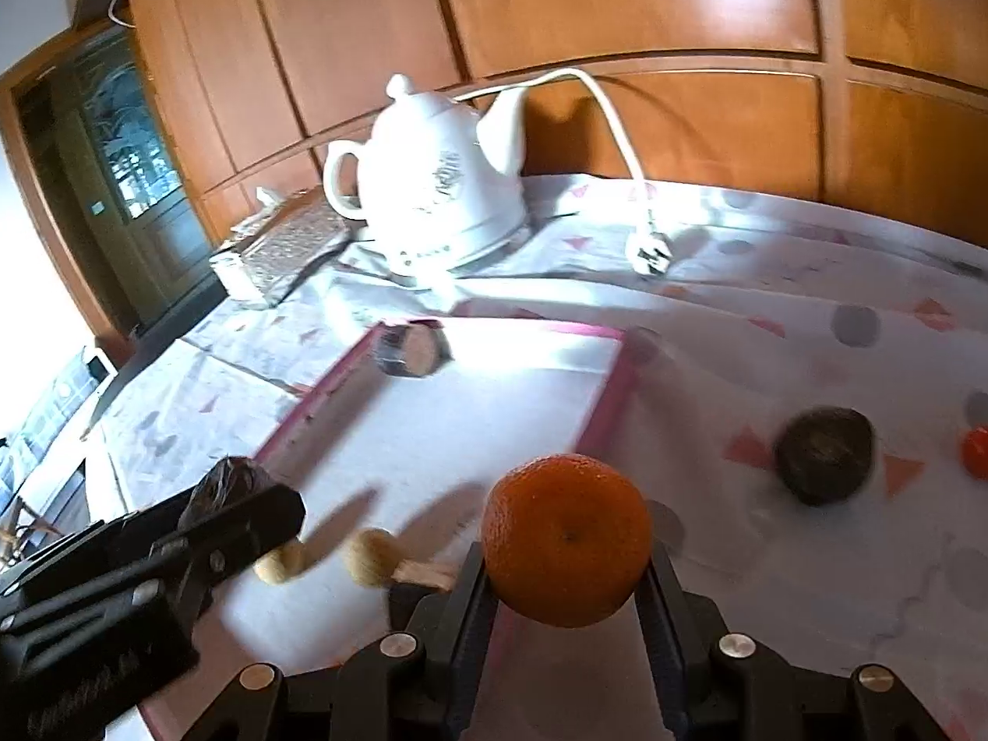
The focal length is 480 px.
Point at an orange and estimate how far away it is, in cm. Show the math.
Position in the image: (569, 541)
Edge pixels: (536, 621), (593, 458)
Size in the image = sqrt((593 - 536)**2 + (621 - 458)**2) = 173 px
Physical size ~ 3.9 cm
Distance from the camera = focal length * physical size / size in the image = 480 * 3.9 / 173 = 10.8 cm
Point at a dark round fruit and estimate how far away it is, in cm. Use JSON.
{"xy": [826, 456], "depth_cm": 18.2}
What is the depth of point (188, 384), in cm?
42.6
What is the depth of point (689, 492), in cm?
20.6
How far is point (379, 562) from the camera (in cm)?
18.8
